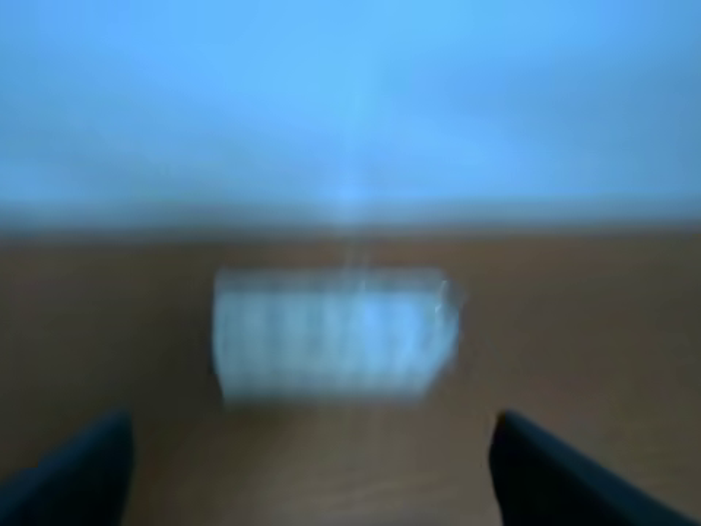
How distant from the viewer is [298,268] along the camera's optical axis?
1.525ft

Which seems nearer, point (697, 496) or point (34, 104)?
point (34, 104)

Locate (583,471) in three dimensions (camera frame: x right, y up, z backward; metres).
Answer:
(0.036, -0.032, -0.076)

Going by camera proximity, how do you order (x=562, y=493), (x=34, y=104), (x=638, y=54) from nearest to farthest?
(x=562, y=493), (x=34, y=104), (x=638, y=54)

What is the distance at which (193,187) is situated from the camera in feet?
1.56

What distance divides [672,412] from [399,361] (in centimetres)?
25.5

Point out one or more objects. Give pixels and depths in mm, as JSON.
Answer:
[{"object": "rack", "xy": [333, 335], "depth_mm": 348}]

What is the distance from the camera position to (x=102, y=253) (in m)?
0.44

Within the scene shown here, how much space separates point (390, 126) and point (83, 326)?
33.1 centimetres

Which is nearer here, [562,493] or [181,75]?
[562,493]

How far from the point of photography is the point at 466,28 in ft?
1.18

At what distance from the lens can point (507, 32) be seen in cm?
36.7

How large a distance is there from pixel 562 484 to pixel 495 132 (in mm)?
425

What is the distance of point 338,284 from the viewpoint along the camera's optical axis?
1.513 feet

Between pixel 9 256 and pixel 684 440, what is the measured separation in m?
0.64

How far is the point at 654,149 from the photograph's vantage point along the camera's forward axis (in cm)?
50.2

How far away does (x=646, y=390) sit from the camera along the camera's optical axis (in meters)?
0.45

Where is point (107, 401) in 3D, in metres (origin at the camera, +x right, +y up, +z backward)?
(-0.203, -0.115, -0.376)
